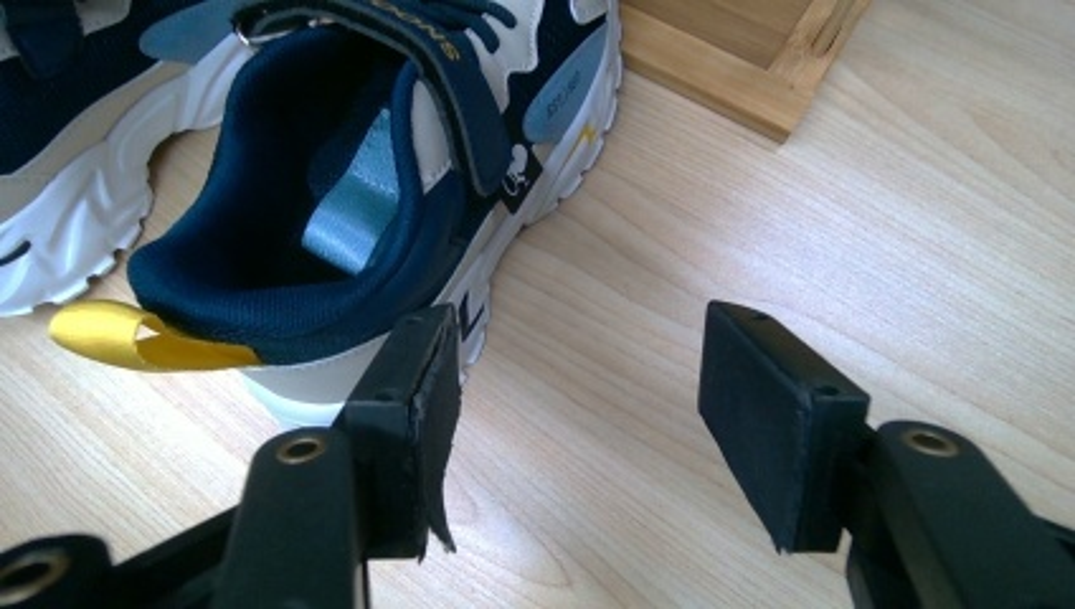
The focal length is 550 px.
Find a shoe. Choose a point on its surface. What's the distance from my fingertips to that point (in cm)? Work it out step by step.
Where the fingertips would meet: at (580, 336), depth ≈ 11.2 cm
Shoe: at (419, 112), depth ≈ 13.8 cm
Forward = object depth − fingertip depth = 13.8 − 11.2 = 2.6 cm
Right of the fingertips ≈ -3.8 cm
Down from the fingertips ≈ -5.4 cm
Distance = √(forward² + right² + down²) = √(2.6² + (-3.8)² + (-5.4)²) = 7.1 cm
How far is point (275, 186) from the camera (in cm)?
16.5
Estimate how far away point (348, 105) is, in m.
0.18
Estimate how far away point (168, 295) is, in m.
0.12
